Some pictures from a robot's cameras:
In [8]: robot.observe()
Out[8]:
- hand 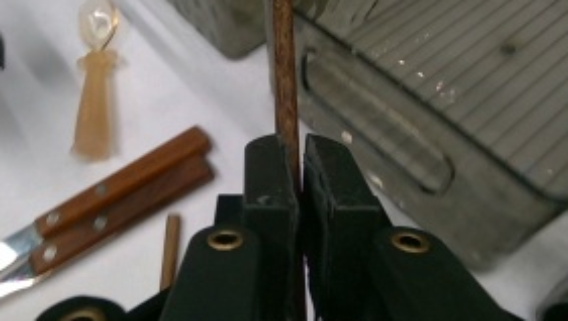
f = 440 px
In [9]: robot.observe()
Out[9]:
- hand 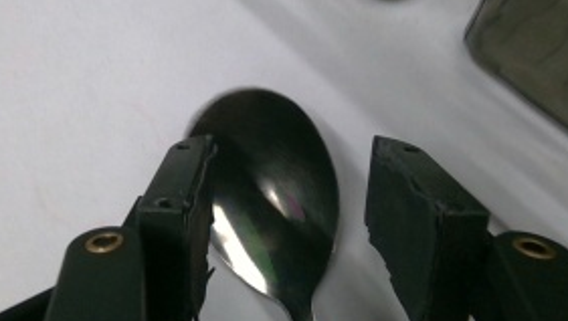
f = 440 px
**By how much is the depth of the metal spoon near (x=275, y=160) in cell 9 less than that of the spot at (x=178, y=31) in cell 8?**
0.200 metres

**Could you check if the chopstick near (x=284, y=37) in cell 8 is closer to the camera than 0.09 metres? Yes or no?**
No

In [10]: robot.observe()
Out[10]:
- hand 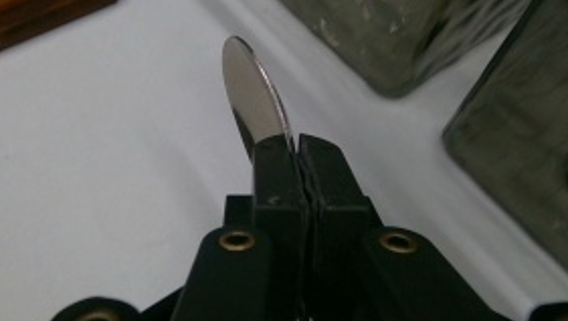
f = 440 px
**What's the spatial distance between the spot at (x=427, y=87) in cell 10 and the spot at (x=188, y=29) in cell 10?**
~0.105 metres

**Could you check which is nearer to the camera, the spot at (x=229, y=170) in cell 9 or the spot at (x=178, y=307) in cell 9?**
The spot at (x=178, y=307) in cell 9

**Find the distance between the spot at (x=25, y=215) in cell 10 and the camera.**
~0.151 metres

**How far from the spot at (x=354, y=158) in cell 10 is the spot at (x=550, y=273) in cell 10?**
~0.071 metres

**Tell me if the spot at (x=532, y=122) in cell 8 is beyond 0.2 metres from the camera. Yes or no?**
Yes

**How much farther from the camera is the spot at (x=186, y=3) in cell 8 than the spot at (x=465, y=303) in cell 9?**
0.203 metres

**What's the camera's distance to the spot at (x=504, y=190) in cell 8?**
~0.153 metres

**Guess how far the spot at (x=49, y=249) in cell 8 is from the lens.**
~0.206 metres

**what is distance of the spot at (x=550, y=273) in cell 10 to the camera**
~0.148 metres

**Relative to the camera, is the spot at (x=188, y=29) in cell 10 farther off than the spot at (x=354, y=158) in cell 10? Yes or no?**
Yes

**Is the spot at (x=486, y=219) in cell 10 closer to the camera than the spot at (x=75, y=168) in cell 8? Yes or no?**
Yes

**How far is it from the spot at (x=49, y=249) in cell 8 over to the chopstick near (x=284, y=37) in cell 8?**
~0.165 metres

